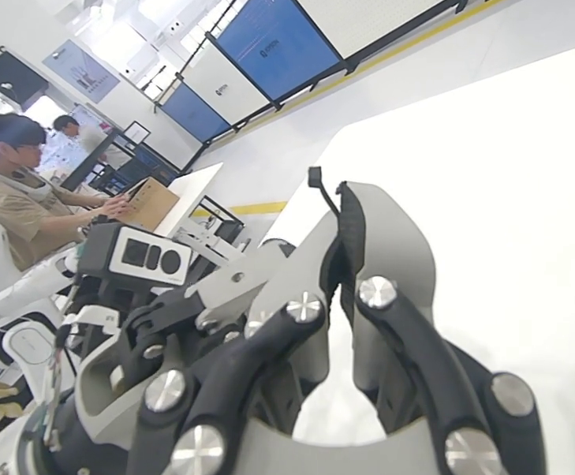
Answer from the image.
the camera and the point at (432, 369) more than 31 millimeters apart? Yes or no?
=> yes
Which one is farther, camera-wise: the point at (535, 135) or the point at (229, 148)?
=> The point at (229, 148) is further.
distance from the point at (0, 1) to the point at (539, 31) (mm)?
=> Straight line: 5237 millimeters.
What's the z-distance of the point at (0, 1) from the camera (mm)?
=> The depth is 4173 millimeters.
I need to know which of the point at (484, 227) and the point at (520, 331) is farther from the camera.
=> The point at (484, 227) sits farther back.
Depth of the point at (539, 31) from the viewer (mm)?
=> 1382 millimeters or so.
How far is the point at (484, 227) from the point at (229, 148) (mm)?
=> It comes to 4131 millimeters.
